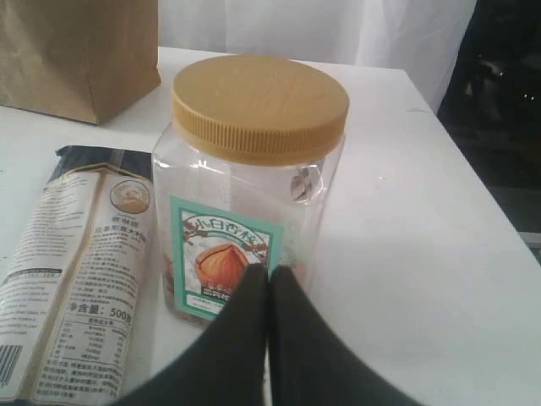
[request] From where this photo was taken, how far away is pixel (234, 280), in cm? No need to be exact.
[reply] 23 cm
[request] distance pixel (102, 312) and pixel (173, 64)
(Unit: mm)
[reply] 486 mm
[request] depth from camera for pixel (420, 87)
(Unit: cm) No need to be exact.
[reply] 77 cm
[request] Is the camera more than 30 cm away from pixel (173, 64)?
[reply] Yes
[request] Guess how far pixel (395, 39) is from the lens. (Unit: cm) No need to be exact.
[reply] 71 cm
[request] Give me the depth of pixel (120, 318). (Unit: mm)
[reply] 254 mm
